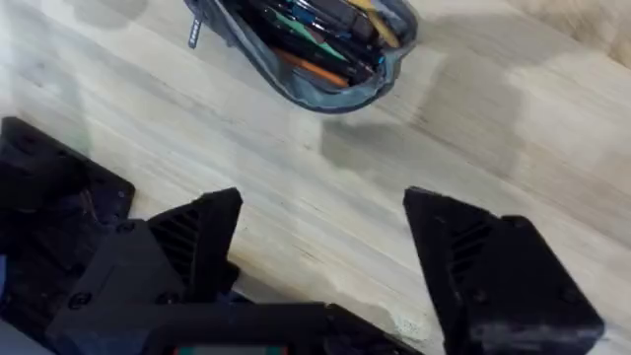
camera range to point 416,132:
372 millimeters
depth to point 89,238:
517 millimeters
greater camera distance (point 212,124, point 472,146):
point 212,124
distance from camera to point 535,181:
360 millimeters
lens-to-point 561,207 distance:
362 millimeters
